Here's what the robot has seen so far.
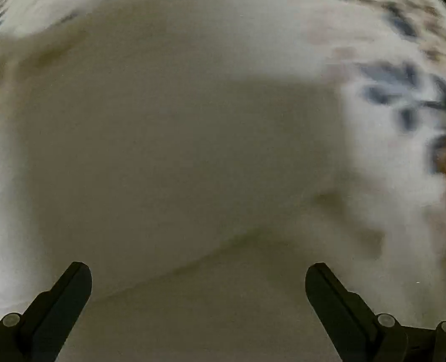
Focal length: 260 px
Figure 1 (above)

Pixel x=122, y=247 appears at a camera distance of 11.3 centimeters.
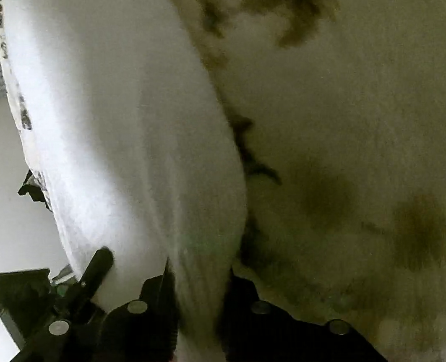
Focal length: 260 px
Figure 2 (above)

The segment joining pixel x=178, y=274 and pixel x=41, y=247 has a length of 198.7 centimeters.
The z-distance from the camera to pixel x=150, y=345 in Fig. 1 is 10.3 centimeters.
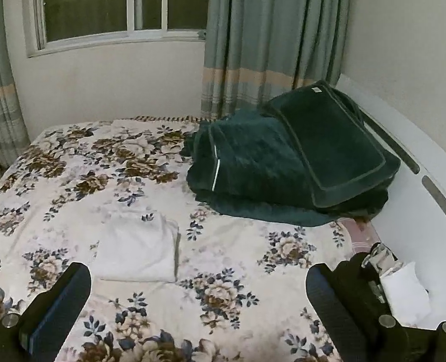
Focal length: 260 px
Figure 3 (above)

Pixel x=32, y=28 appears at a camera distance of 141.9 centimeters.
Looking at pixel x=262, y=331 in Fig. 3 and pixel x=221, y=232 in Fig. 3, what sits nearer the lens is pixel x=262, y=331 in Fig. 3.
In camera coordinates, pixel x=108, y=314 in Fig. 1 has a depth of 10.8 centimeters.
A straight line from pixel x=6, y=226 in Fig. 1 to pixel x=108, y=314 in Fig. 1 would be 8.9 centimeters long.
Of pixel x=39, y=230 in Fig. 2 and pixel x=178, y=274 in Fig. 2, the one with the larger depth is pixel x=39, y=230 in Fig. 2.
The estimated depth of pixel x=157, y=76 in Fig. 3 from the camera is 170.3 centimeters.
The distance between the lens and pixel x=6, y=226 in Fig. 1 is 12.0 centimeters.
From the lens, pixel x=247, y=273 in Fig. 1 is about 10.7 centimeters away.
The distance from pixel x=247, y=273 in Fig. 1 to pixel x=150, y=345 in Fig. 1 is 5.9 centimeters.
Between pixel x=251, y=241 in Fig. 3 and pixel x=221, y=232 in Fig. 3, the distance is 12.8 centimeters.
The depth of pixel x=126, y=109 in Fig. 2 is 10.1 centimeters.
